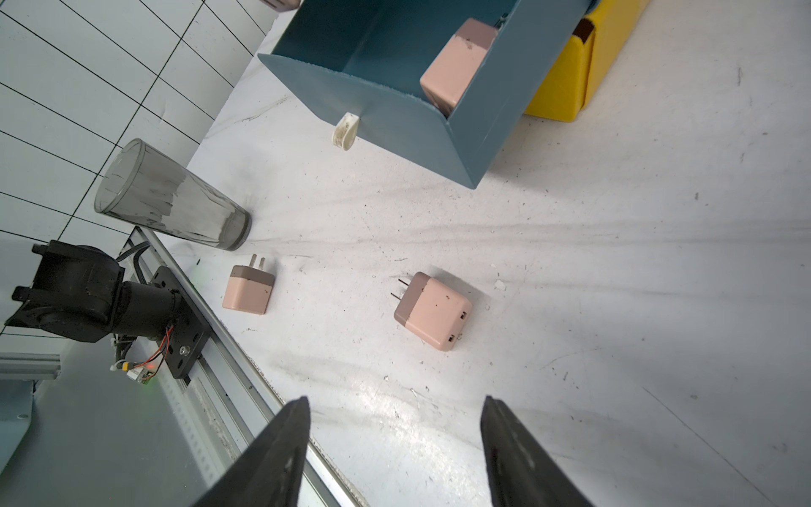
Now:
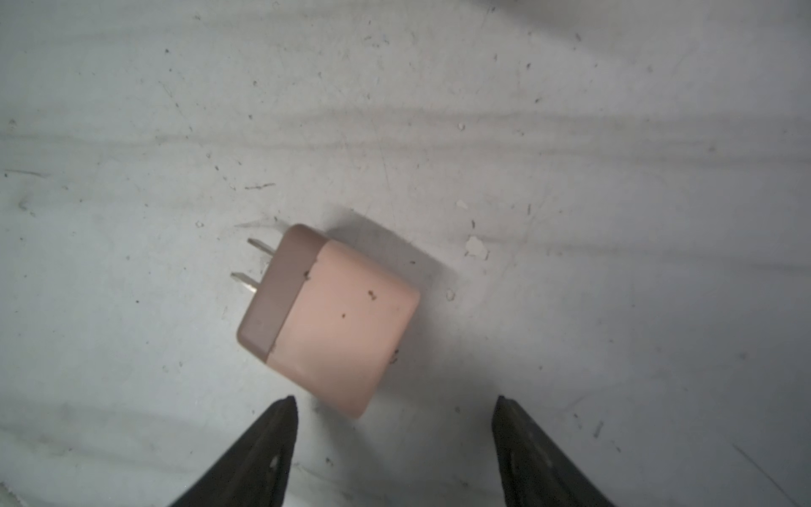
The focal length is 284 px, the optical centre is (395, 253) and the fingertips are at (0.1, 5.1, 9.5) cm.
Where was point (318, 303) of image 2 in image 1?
[426, 300]
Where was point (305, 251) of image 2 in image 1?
[422, 280]
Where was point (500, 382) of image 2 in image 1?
[512, 350]
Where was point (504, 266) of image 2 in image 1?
[513, 293]
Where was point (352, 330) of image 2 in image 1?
[439, 311]
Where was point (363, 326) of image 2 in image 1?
[444, 309]
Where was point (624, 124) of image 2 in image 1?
[571, 227]
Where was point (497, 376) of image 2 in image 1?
[511, 347]
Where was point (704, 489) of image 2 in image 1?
[626, 410]
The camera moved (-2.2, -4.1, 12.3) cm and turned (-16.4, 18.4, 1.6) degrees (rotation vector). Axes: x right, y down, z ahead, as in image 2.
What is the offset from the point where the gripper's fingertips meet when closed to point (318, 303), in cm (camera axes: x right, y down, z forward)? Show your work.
In image 1: (426, 300)
Lens distortion: small
Without the rotation = (426, 300) rotated by (16.4, -18.4, -1.6) degrees = (333, 218)
Parallax in y = 218 - 303 = -85 px
Pixels from centre = 218 - 253 = -35 px
Depth = (focal length × move down - pixels from centre × move ahead) / parallax = (284 × (-4.1) - (-35) × 12.3) / (-85) = (-1164.4 - (-430.5)) / (-85) = -733.9 / (-85) = 8.6 cm
Right of the camera = (x - centre x) × depth / focal length = (318 - 395) × 8.6 / 284 = -2.3 cm
Down from the camera = (y - centre y) × depth / focal length = (303 - 253) × 8.6 / 284 = 1.5 cm
From the fingertips = (right, down, depth) - fingertips = (-2.3, 1.5, 8.6) - (0.1, 5.1, 9.5) = (-2.4, -3.6, -0.9) cm
Between the fingers? no
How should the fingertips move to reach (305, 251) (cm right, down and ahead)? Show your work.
In image 1: (422, 280)
Lens distortion: small
Without the rotation = (422, 280) rotated by (16.4, -18.4, -1.6) degrees = (328, 197)
Parallax in y = 197 - 251 = -54 px
Pixels from centre = 197 - 253 = -56 px
Depth = (focal length × move down - pixels from centre × move ahead) / parallax = (284 × (-4.1) - (-56) × 12.3) / (-54) = (-1164.4 - (-688.8)) / (-54) = -475.6 / (-54) = 8.8 cm
Right of the camera = (x - centre x) × depth / focal length = (305 - 395) × 8.8 / 284 = -2.8 cm
Down from the camera = (y - centre y) × depth / focal length = (251 - 253) × 8.8 / 284 = -0.1 cm
From the fingertips = (right, down, depth) - fingertips = (-2.8, -0.1, 8.8) - (0.1, 5.1, 9.5) = (-2.9, -5.2, -0.7) cm
Between the fingers? no
